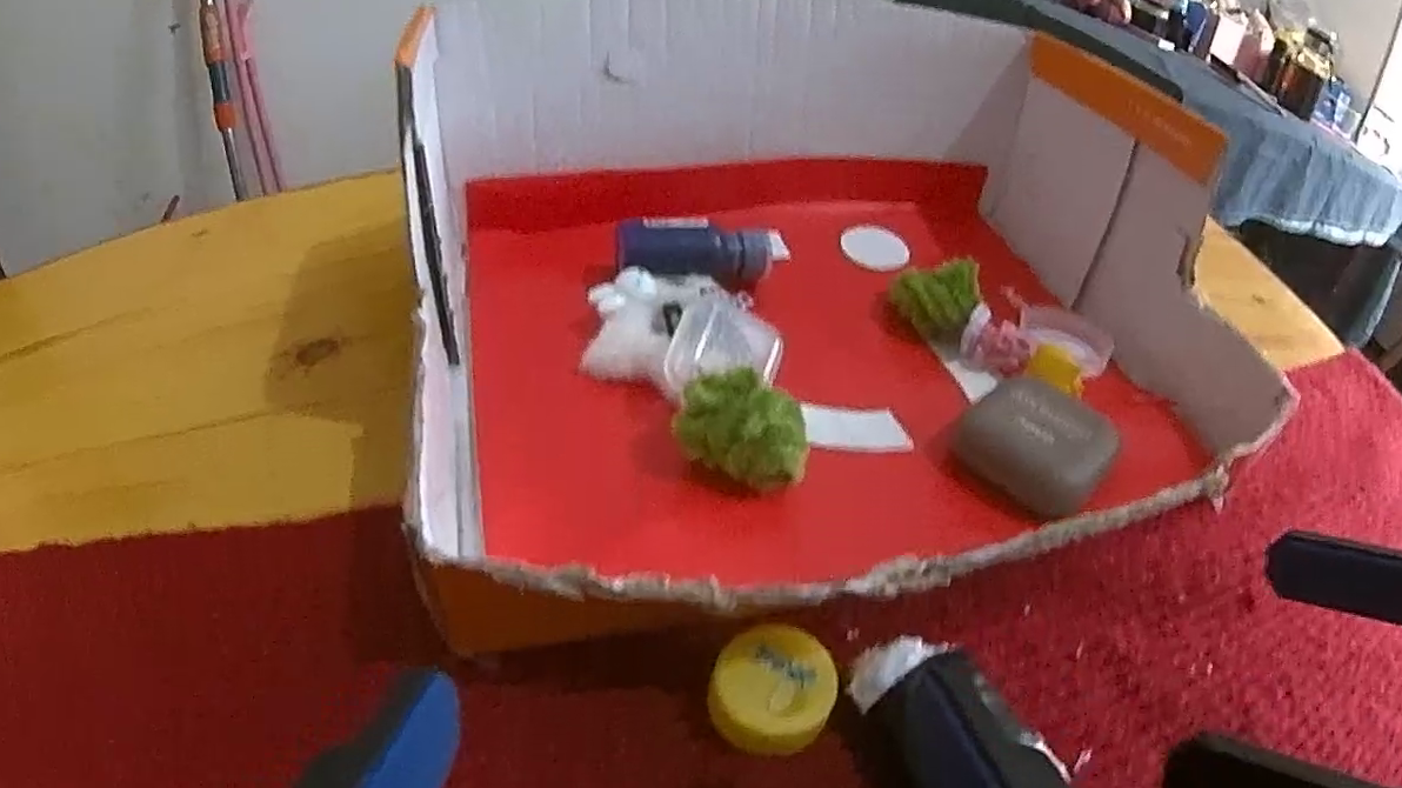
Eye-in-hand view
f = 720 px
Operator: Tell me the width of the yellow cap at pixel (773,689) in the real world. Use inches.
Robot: It's about 1.1 in across.
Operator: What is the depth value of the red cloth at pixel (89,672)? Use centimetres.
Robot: Maybe 15.1 cm.
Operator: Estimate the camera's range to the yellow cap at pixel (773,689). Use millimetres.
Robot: Approximately 157 mm.
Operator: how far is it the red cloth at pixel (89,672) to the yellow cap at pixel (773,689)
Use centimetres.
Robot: Just about 19.2 cm.
